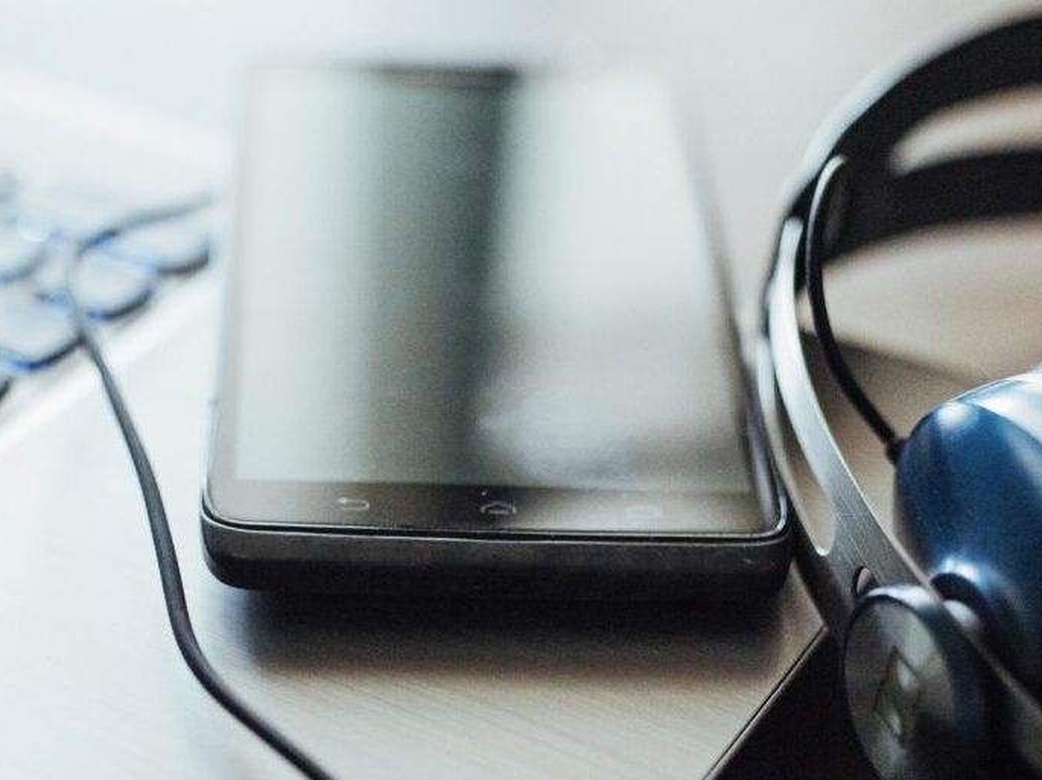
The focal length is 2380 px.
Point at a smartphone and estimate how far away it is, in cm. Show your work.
Pixel: (478, 345)
Endpoints: (248, 91), (718, 595)
Span in the image = √((718 − 248)² + (595 − 91)²) = 689 px
True span ≈ 9.1 cm
Distance from the camera = focal length × true span ÷ span in the image = 2380 × 9.1 ÷ 689 = 31.4 cm
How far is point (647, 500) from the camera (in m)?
0.286
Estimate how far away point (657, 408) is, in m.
0.304
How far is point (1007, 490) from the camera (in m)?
0.253
